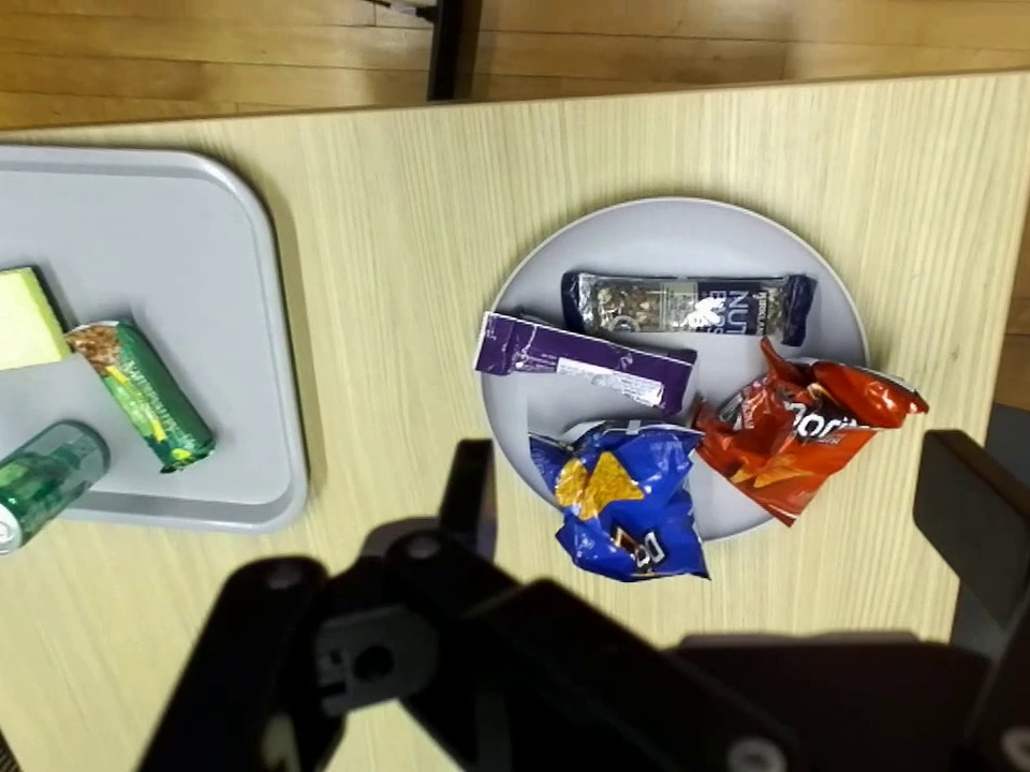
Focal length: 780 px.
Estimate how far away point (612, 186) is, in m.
0.501
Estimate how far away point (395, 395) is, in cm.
58.6
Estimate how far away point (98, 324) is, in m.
0.562
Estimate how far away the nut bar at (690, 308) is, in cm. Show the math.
True size ≈ 15.9 cm
Opposite edges: (563, 307), (809, 310)
Size in the image = √((809 − 563)² + (310 − 307)²) = 246 px
Depth = focal length × true size ÷ size in the image = 780 × 15.9 ÷ 246 = 50.4 cm
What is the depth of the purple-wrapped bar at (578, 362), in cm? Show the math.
True size ≈ 14.4 cm
Opposite edges: (478, 342), (687, 384)
Size in the image = √((687 − 478)² + (384 − 342)²) = 213 px
Depth = focal length × true size ÷ size in the image = 780 × 14.4 ÷ 213 = 52.7 cm
